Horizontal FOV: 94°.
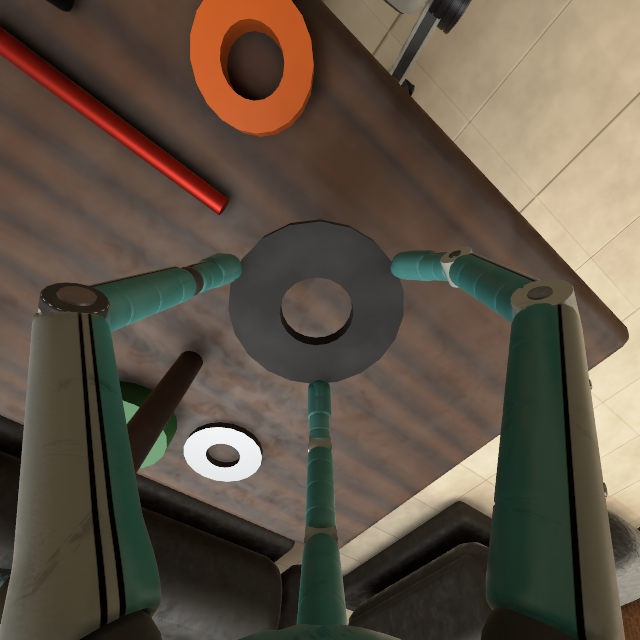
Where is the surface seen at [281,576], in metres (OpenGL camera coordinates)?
(-0.210, -1.402, -1.612)

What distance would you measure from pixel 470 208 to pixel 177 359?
1.048 ft

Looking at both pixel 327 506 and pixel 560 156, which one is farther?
pixel 560 156

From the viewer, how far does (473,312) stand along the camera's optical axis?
30.5cm

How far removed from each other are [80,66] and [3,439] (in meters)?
1.77

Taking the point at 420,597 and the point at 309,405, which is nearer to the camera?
the point at 309,405

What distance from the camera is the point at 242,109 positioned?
214 mm

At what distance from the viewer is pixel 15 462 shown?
121.6 centimetres

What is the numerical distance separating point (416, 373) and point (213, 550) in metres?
1.62

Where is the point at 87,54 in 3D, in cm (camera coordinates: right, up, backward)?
(-16.8, 19.2, -21.3)

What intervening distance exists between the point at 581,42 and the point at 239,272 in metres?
1.30

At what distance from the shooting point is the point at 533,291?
82mm

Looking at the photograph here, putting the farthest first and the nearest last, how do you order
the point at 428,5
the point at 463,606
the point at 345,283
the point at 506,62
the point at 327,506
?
the point at 463,606 → the point at 506,62 → the point at 428,5 → the point at 345,283 → the point at 327,506

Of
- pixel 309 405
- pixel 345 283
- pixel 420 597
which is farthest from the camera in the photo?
pixel 420 597

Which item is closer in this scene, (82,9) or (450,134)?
(82,9)

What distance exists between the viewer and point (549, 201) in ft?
3.37

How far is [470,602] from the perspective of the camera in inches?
49.86

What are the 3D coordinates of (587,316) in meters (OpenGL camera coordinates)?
(0.279, 0.004, -0.308)

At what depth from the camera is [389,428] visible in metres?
0.37

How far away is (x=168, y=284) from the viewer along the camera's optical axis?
10.7cm

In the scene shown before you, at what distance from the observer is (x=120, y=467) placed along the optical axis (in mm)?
51

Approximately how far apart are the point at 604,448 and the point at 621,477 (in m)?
0.30

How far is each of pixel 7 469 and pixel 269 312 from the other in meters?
1.68
